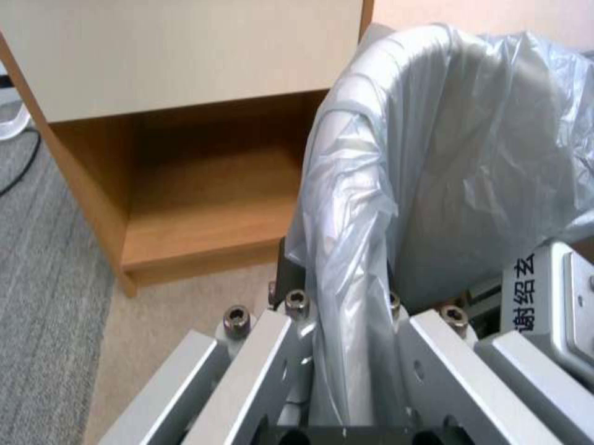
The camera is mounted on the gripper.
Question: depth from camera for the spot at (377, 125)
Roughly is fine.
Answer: ~12 centimetres

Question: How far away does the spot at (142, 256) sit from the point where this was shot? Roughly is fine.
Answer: ~50 centimetres

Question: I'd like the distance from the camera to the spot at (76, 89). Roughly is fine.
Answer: ~32 centimetres

